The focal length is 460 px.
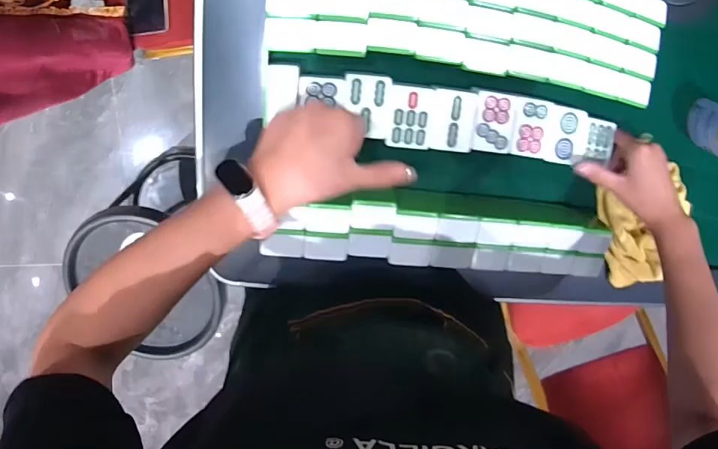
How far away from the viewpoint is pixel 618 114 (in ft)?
1.468

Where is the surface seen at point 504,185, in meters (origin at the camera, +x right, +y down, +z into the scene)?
(0.165, -0.045, 0.504)

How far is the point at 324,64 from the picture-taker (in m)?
0.415

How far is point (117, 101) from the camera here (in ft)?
3.702

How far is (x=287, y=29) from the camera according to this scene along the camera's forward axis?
35.6cm

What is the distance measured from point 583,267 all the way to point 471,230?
0.511 feet

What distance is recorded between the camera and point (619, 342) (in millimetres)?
1625

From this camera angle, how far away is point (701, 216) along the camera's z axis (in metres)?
0.517

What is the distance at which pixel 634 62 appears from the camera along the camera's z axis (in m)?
0.381

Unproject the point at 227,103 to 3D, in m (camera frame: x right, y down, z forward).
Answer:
(-0.124, -0.118, 0.422)

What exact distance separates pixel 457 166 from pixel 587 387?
0.700 meters

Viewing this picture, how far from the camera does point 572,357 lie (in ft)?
5.705

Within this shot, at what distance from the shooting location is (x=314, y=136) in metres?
0.340

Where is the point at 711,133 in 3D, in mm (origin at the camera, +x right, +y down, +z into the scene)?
(431, -116, 431)
